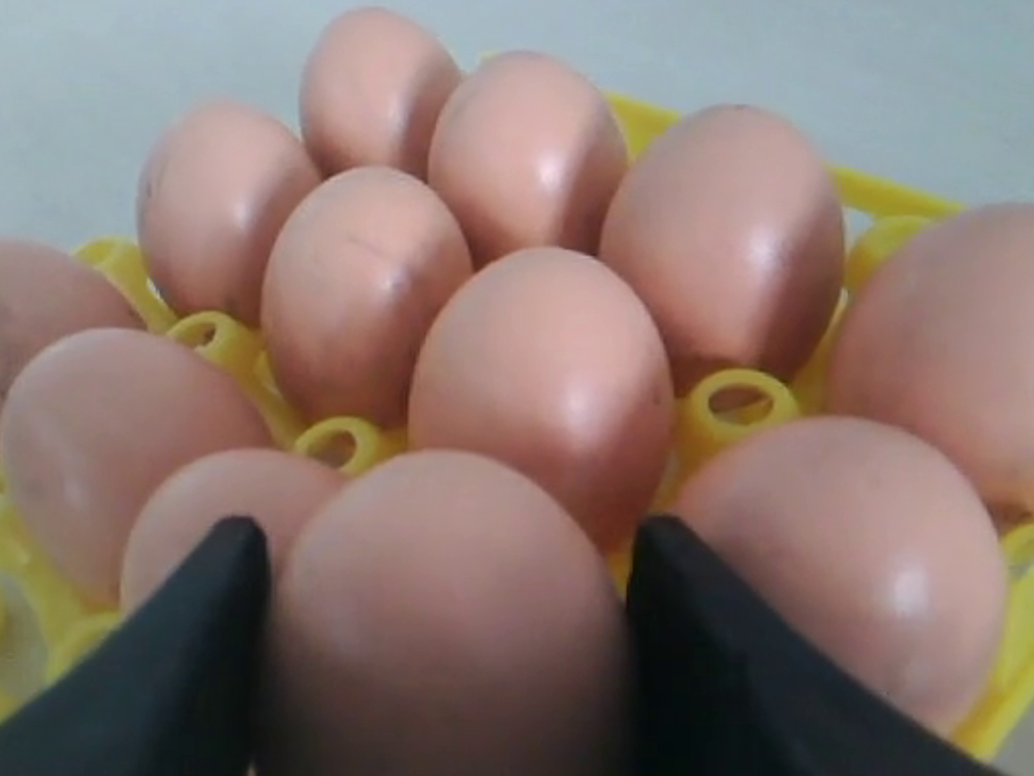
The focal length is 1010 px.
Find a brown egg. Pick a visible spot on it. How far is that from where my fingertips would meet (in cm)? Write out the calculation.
Where the fingertips would meet: at (453, 590), depth ≈ 12.0 cm
Brown egg: at (445, 652), depth ≈ 9.1 cm
Forward = object depth - fingertip depth = 9.1 - 12.0 = -2.9 cm
Right of the fingertips ≈ -0.1 cm
Down from the fingertips ≈ -0.2 cm
Straight-line distance = √(forward² + right² + down²) = √((-2.9)² + (-0.1)² + (-0.2)²) = 2.9 cm
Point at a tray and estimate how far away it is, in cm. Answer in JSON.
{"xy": [738, 410], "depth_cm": 16.9}
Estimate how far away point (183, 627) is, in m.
0.091
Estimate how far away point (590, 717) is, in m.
0.094
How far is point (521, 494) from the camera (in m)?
0.105
